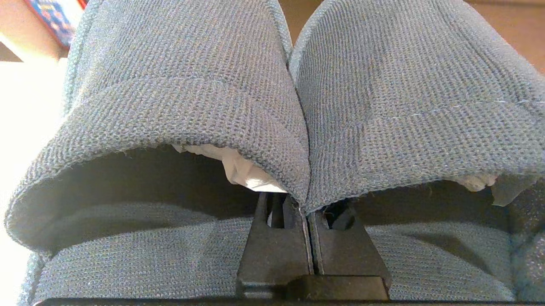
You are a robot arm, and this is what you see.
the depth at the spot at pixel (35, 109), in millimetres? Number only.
802
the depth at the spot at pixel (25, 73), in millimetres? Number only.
760
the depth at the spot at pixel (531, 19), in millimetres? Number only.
982
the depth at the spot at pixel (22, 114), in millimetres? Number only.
794
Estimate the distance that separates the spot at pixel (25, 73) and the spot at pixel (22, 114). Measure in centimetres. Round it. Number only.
12
